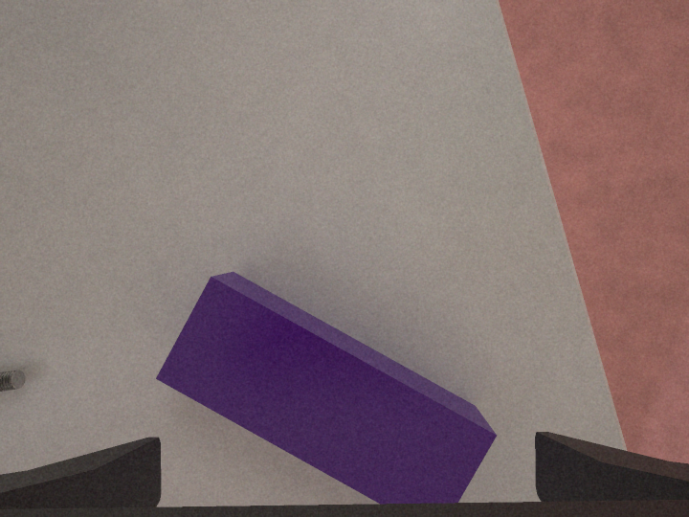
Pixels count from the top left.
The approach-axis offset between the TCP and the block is 0.05 m.
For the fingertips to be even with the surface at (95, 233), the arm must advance 0.08 m.
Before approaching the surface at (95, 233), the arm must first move 0.11 m to the left and 0.06 m up.
